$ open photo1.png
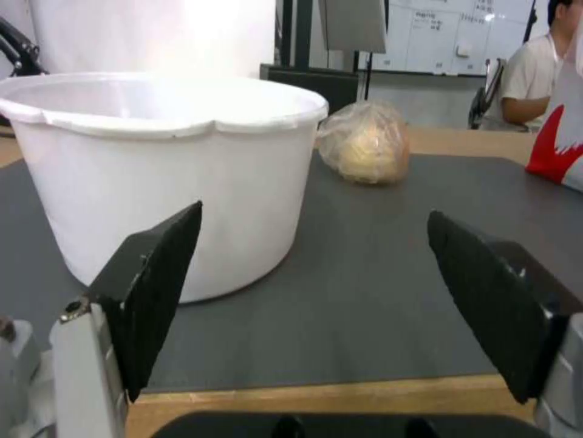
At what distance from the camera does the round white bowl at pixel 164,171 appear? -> 0.151 metres
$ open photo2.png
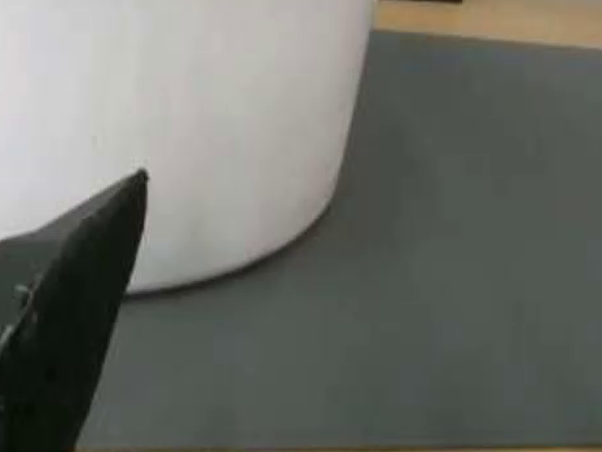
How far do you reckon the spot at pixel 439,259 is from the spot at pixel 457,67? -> 0.243 metres
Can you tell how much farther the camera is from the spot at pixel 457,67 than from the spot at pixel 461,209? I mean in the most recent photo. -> 0.180 metres
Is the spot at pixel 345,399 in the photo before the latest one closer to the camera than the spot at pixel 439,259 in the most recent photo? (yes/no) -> yes
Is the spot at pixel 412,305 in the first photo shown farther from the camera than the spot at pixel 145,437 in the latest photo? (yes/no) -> yes
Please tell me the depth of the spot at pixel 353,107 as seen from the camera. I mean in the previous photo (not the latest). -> 0.390 metres
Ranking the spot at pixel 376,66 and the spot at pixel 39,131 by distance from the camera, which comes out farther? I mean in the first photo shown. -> the spot at pixel 376,66
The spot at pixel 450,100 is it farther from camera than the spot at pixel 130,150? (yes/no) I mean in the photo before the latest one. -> yes
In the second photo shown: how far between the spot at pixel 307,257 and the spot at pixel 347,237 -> 0.022 metres
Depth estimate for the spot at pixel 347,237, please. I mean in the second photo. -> 0.250 metres
